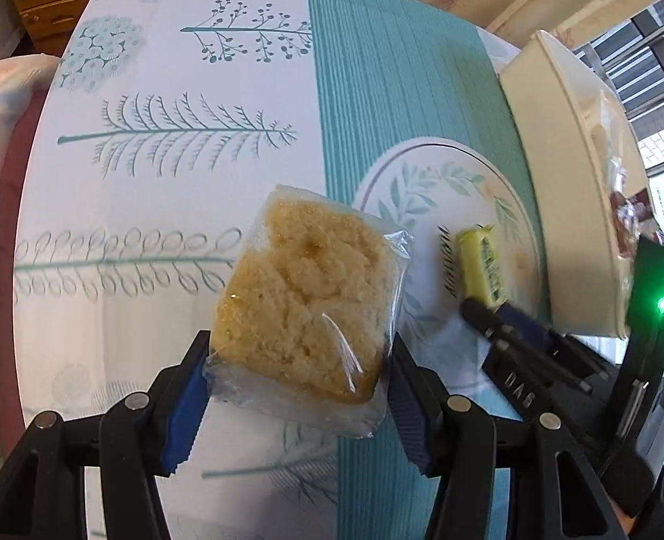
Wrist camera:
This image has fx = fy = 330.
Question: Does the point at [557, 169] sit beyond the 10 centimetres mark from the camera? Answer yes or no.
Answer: yes

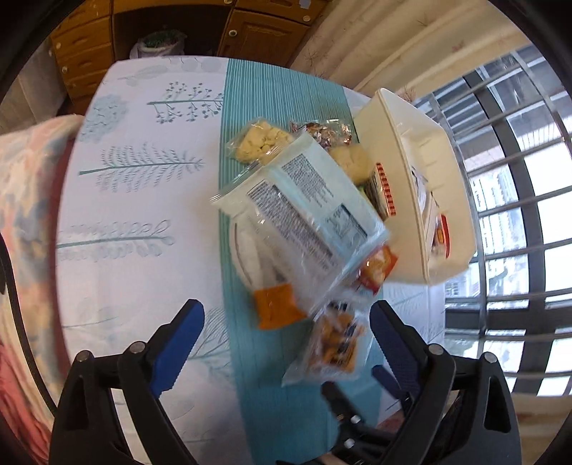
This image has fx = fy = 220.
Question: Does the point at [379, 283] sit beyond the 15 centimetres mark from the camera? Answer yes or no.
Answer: yes

